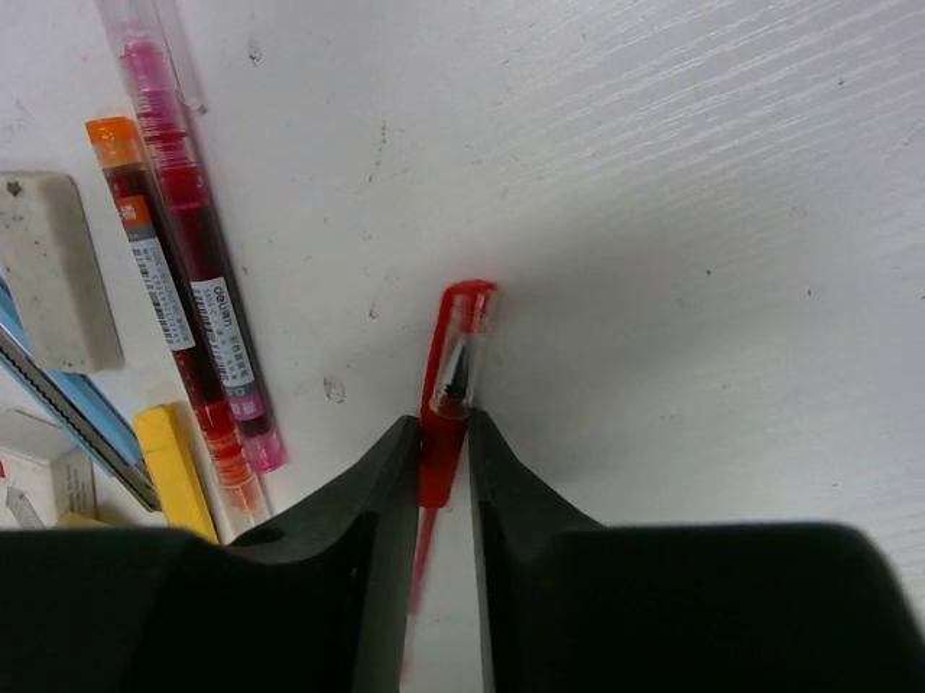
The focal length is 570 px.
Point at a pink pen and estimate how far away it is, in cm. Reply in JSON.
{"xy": [133, 22], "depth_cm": 12.5}
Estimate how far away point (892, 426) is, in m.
0.127
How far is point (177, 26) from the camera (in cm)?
12.5
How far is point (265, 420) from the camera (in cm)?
16.2
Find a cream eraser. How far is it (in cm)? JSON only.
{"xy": [46, 246], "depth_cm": 14.5}
